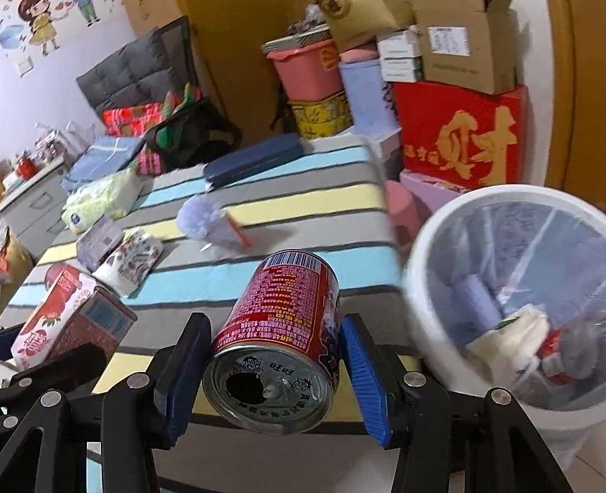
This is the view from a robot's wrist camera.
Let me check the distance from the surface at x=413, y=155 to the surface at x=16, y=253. 61.3 in
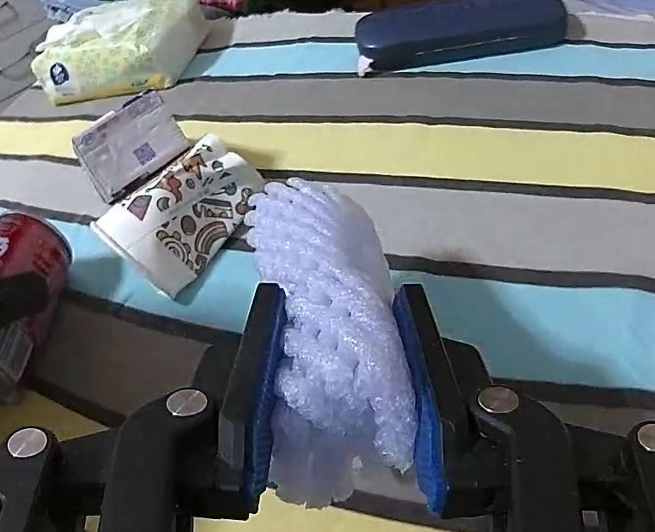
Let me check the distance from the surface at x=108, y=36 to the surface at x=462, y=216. 12.0 in
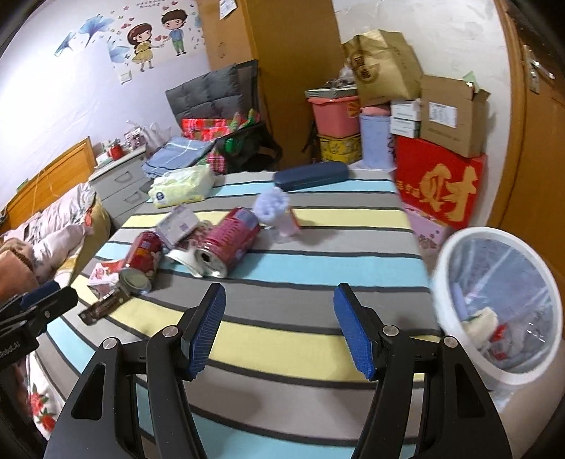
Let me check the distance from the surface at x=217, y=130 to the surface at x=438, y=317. 37.4 in
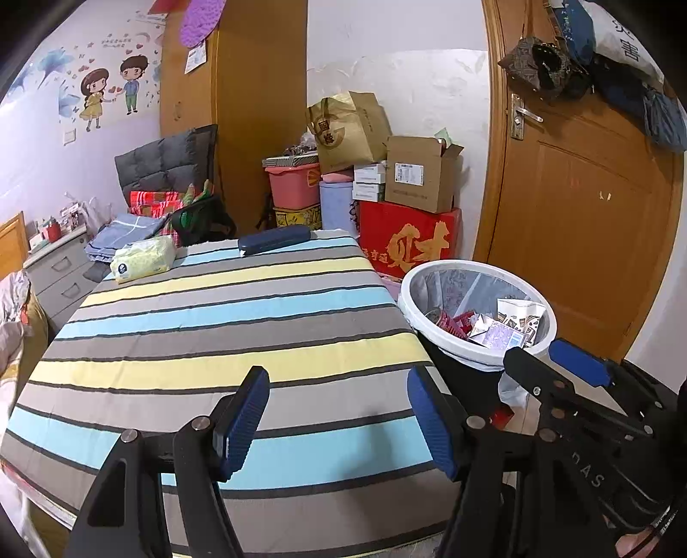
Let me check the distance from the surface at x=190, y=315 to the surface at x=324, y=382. 8.4 in
